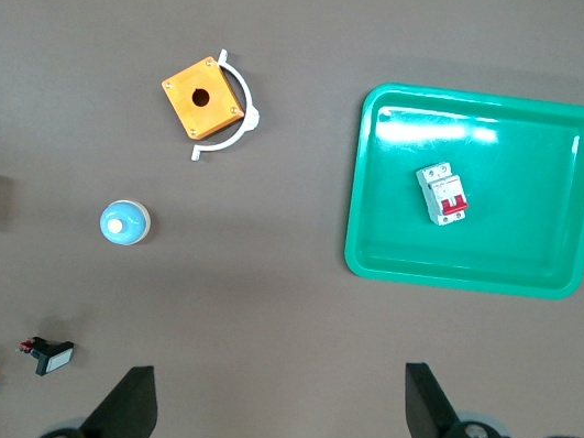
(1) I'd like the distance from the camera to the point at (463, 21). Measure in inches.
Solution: It's about 22 inches away.
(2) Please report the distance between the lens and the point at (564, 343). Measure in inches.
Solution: The point at (564, 343) sits about 24 inches away.
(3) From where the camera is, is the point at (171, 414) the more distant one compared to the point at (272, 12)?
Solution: Yes.
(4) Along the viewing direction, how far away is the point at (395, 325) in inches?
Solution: Around 24 inches.
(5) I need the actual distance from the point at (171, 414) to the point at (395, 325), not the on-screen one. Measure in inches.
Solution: I'd say 15 inches.
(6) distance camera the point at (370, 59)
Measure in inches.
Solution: Approximately 22 inches.
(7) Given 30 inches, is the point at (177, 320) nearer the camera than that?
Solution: Yes.
